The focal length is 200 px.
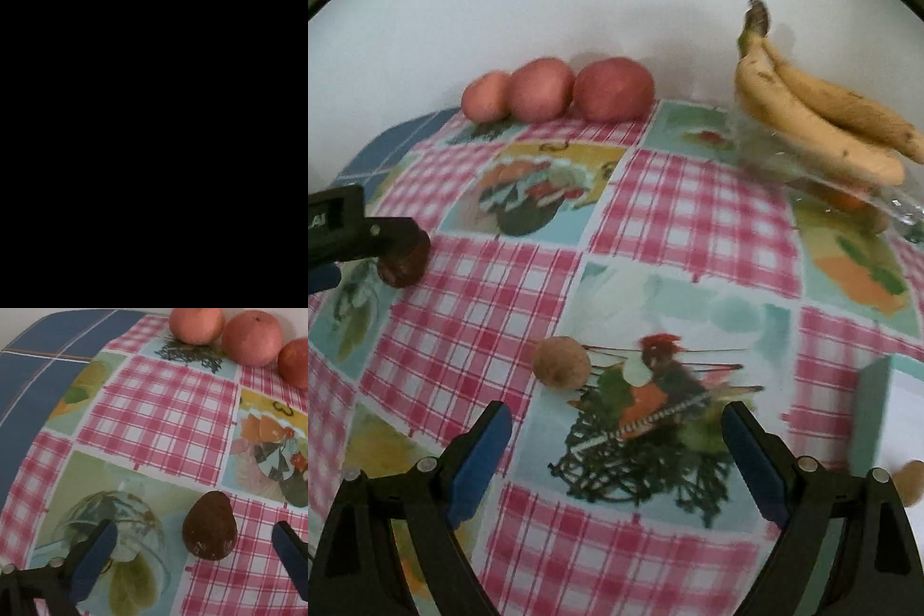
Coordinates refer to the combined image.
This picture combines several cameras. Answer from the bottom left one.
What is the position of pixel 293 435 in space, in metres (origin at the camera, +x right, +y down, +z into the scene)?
(0.134, -0.027, 0.155)

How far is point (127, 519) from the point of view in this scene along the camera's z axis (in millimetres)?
134

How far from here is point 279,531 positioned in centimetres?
8.3

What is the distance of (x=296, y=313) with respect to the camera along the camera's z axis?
6.55 inches

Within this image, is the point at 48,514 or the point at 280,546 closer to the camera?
the point at 280,546

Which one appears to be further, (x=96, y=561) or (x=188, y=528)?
(x=188, y=528)

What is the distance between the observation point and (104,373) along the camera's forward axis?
19.3 centimetres

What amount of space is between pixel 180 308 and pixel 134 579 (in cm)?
27.6

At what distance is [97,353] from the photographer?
21.6cm

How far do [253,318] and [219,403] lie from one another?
120mm

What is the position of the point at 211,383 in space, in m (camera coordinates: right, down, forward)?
(0.055, -0.081, 0.184)

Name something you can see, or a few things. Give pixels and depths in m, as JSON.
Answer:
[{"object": "dark avocado", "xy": [209, 524], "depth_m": 0.105}]

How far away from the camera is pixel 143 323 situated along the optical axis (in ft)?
0.817

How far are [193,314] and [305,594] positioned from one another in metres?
0.265

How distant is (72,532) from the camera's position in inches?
5.14

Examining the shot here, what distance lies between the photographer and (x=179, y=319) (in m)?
0.190

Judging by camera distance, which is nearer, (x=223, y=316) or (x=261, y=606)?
(x=261, y=606)

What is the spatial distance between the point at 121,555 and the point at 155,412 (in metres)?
0.117
